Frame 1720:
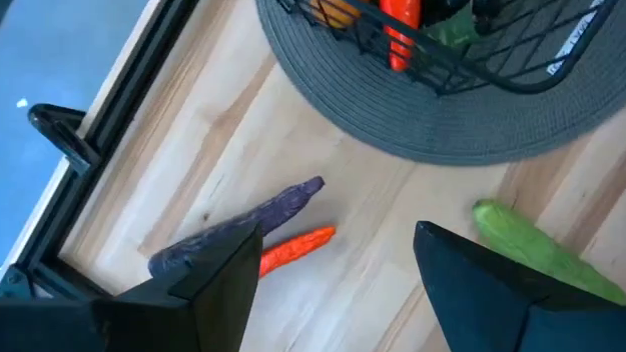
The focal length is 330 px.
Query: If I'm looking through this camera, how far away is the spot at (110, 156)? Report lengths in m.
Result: 0.310
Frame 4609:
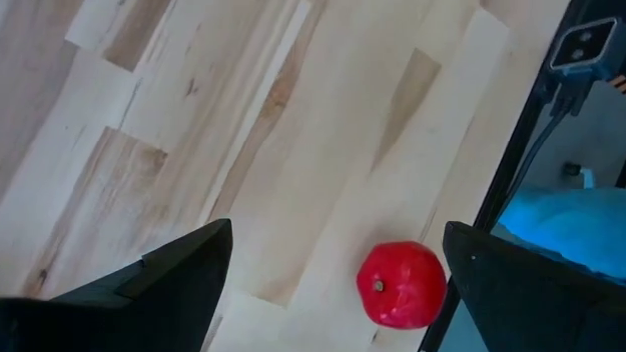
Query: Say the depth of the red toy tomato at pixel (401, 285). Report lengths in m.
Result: 0.226
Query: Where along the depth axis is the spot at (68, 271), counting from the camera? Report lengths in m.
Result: 0.221
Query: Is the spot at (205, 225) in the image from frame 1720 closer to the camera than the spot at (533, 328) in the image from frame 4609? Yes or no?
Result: No.
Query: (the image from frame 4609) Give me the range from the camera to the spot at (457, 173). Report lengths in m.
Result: 0.306
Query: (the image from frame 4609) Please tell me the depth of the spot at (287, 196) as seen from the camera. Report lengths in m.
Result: 0.262
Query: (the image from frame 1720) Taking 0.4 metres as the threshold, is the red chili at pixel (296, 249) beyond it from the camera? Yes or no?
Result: No.
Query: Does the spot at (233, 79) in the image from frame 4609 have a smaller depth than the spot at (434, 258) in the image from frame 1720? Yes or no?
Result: No.
